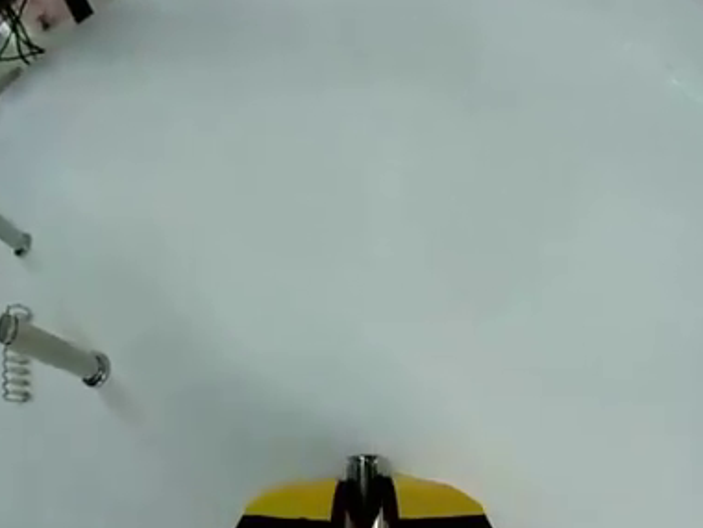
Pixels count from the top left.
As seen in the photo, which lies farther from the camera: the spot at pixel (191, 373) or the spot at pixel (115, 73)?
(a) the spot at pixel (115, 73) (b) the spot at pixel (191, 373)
a
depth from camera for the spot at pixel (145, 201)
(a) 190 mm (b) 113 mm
a
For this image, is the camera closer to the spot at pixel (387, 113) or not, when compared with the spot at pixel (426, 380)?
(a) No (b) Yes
a
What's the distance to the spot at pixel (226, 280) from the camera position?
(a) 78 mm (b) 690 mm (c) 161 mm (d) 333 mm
c
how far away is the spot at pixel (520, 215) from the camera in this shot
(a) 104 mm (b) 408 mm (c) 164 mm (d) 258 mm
c
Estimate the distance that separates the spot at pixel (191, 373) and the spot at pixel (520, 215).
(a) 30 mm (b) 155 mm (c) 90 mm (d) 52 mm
b
